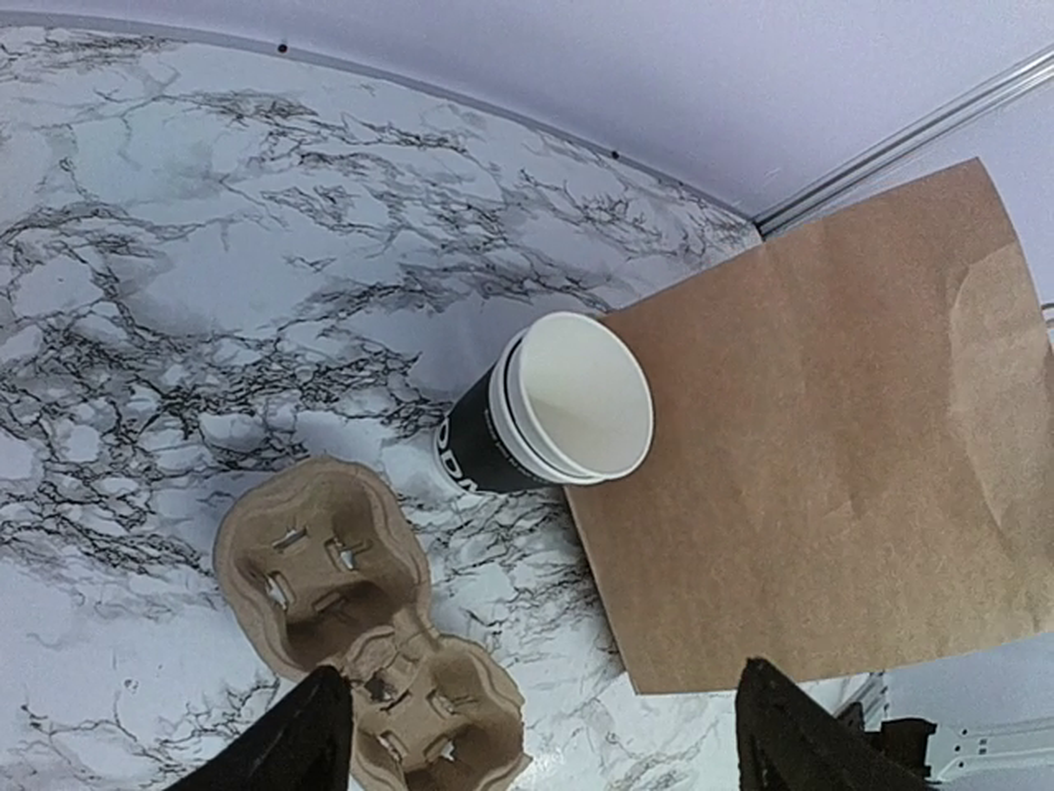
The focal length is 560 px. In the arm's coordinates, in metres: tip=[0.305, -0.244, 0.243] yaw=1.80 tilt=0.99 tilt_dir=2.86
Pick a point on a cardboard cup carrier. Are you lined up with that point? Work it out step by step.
Cardboard cup carrier: at (363, 643)
Spot straight below the gripper: (297, 637)
Gap right in the image ≈ 0.028 m
Gap up in the image ≈ 0.001 m
Image right, in the arm's axes = (cos(yaw), sin(yaw)) = (cos(1.80), sin(1.80)) = (-0.227, 0.974)
Image up, in the arm's axes = (-sin(yaw), cos(yaw)) = (-0.974, -0.227)
Move = gap right * image right + gap up * image up = 0.028 * (-0.227, 0.974) + 0.001 * (-0.974, -0.227) = (-0.007, 0.027) m
Target = tip + move = (0.305, -0.244) + (-0.007, 0.027) = (0.298, -0.217) m
Length of the move = sqrt((-0.007)^2 + 0.027^2) = 0.028 m
Lined up (within 0.02 m)? 0.028 >= 0.02, so no
